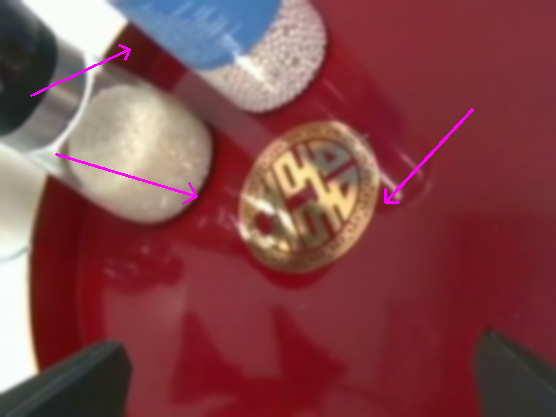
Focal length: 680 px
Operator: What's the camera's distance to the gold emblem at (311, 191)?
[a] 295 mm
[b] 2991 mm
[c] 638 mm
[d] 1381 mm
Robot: a
